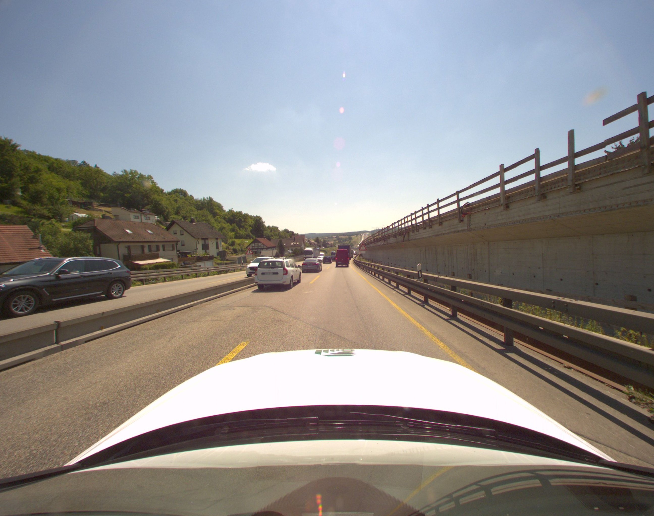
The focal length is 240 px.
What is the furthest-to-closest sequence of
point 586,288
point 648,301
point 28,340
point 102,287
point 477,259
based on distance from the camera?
point 477,259, point 102,287, point 586,288, point 648,301, point 28,340

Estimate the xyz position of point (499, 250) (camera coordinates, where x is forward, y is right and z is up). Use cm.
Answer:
(1159, 796, 31)

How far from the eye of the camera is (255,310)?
23.4 feet

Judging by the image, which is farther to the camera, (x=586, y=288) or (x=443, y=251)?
(x=443, y=251)

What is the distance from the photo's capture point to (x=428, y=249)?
20452 millimetres

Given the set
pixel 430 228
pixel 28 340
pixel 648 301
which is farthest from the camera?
pixel 430 228

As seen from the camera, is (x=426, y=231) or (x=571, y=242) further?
(x=426, y=231)

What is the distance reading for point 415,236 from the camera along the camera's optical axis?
2047 cm

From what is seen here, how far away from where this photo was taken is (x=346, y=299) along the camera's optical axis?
860cm

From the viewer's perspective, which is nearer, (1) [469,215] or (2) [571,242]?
(2) [571,242]

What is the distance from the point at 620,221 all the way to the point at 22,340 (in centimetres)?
1254

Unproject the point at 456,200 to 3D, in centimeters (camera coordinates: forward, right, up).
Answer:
(1329, 675, 298)

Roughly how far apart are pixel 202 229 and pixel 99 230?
3372 cm

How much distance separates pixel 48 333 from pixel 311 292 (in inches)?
302

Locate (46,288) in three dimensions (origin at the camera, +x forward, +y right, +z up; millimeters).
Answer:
(7397, -8615, -945)

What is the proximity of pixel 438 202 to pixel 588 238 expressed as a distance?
27.3ft

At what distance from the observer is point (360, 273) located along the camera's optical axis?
884 inches

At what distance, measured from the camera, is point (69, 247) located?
32.3 m

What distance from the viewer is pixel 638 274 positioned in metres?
6.34

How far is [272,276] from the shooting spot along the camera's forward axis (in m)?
11.0

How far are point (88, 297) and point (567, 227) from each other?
16313 millimetres

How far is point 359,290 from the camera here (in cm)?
1112

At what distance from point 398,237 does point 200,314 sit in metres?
22.7
